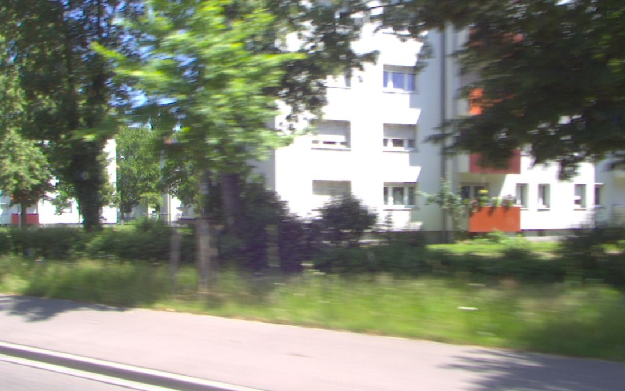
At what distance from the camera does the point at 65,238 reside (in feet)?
54.3

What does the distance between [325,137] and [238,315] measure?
59.8ft

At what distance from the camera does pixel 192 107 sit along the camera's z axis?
351 inches

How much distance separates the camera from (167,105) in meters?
8.91

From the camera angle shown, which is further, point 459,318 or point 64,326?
point 64,326

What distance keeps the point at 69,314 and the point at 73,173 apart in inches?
376

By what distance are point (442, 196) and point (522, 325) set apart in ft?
65.2

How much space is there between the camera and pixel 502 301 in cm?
706

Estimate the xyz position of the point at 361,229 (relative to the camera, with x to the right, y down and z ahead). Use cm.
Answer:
(109, 73, 1256)

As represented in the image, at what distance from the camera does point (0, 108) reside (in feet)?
74.8

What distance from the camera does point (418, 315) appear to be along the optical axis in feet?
22.9

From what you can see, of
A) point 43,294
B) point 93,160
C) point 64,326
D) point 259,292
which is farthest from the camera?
point 93,160

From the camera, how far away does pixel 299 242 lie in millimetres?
13033

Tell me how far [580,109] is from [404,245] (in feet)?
13.6

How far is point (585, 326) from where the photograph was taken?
20.1 ft

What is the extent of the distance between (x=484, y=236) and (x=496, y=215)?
145 centimetres

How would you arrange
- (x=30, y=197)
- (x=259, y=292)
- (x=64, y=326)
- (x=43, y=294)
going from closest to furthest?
(x=64, y=326) < (x=259, y=292) < (x=43, y=294) < (x=30, y=197)

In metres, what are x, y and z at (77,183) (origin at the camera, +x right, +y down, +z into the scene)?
(-7.04, -0.35, 16.53)

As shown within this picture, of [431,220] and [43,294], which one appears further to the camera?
[431,220]

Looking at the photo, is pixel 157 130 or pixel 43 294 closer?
pixel 157 130

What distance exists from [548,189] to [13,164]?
25290 millimetres

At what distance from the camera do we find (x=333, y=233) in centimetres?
1303

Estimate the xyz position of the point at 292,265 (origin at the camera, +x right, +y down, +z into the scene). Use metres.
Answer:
(-0.47, 1.52, 12.63)
